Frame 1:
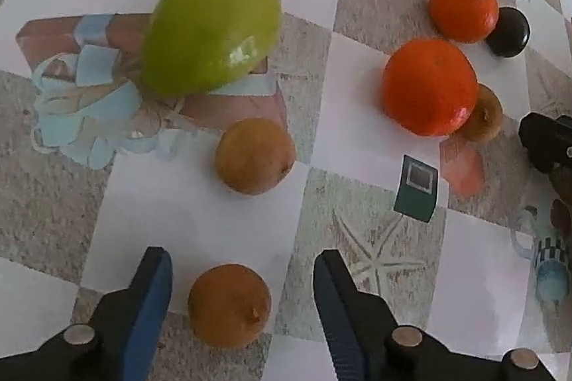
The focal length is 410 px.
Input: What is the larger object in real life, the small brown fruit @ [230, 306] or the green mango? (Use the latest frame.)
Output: green mango
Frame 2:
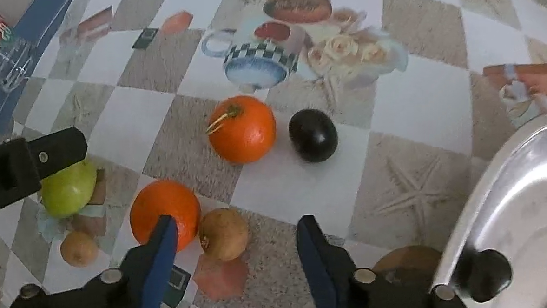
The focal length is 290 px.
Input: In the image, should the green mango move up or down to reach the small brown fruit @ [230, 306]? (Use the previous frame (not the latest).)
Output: down
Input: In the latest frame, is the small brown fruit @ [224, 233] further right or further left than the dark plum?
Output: left
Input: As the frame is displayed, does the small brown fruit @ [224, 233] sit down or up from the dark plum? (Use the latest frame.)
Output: down
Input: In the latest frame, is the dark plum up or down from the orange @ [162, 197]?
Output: up
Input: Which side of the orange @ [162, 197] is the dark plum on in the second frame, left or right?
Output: right
